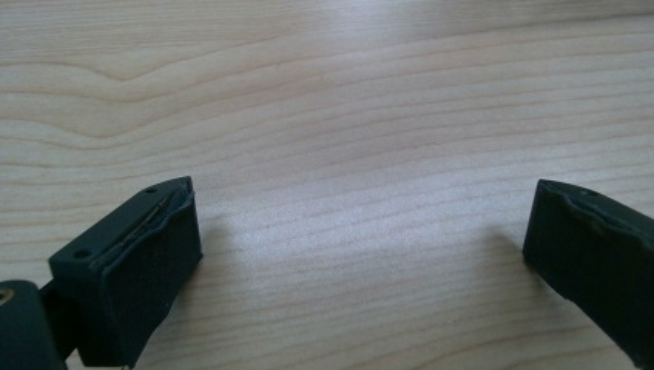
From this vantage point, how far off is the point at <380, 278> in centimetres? 10.1
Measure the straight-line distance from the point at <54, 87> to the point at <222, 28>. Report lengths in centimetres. 7.3
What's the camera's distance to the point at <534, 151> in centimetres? 11.4
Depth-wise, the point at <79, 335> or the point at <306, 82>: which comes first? point at <79, 335>
